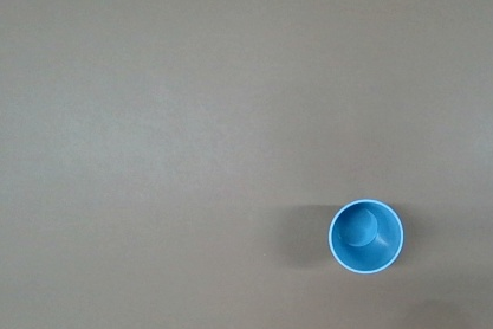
camera range to the blue cup = 62.0 cm
the blue cup measured width = 9.5 cm
